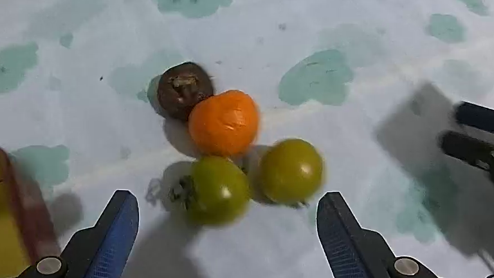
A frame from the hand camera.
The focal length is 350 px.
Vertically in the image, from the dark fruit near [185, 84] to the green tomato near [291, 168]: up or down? down
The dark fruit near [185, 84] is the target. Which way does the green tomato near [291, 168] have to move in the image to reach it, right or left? left
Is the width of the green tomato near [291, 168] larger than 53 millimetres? no
